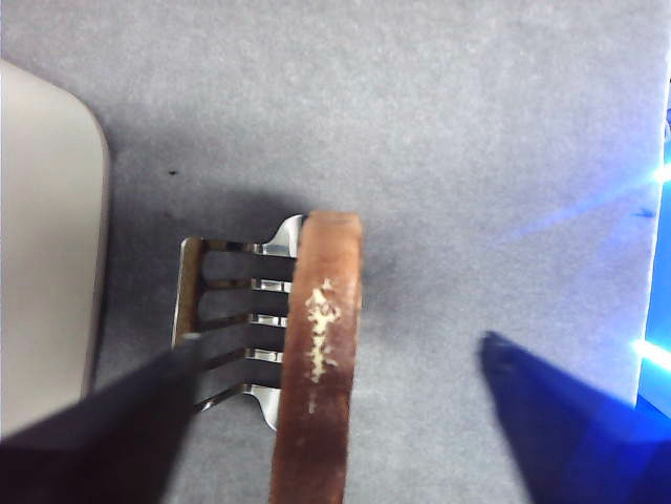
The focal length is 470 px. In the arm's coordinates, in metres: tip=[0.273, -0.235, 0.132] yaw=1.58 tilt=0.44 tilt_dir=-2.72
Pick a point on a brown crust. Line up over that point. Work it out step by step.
Brown crust: at (319, 347)
Going straight down, the gripper lands at: (343, 348)
Offset right in the picture ≈ -0.001 m
Offset up in the picture ≈ 0.004 m
Picture right, in the arm's axes = (cos(yaw), sin(yaw)) = (cos(1.58), sin(1.58)) = (-0.009, 1.000)
Picture up, in the arm's axes = (-sin(yaw), cos(yaw)) = (-1.000, -0.009)
Move = offset right × picture right + offset up × picture up = -0.001 × (-0.009, 1.000) + 0.004 × (-1.000, -0.009) = (-0.004, -0.001) m
Goal = tip + move = (0.273, -0.235) + (-0.004, -0.001) = (0.269, -0.236) m
Length of the move = √((-0.004)² + (-0.001)²) = 0.004 m
Lined up already (within 0.02 m)? 0.004 < 0.02, so yes
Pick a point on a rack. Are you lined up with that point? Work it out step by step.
Rack: at (239, 318)
Going straight down, the gripper lands at: (343, 348)
Offset right in the picture ≈ -0.081 m
Offset up in the picture ≈ -0.004 m
Picture right, in the arm's axes = (cos(yaw), sin(yaw)) = (cos(1.58), sin(1.58)) = (-0.009, 1.000)
Picture up, in the arm's axes = (-sin(yaw), cos(yaw)) = (-1.000, -0.009)
Move = offset right × picture right + offset up × picture up = -0.081 × (-0.009, 1.000) + (-0.004) × (-1.000, -0.009) = (0.005, -0.081) m
Goal = tip + move = (0.273, -0.235) + (0.005, -0.081) = (0.278, -0.316) m
Length of the move = √(0.005² + (-0.081)²) = 0.081 m
Lined up (within 0.02 m)? 0.081 ≥ 0.02, so no
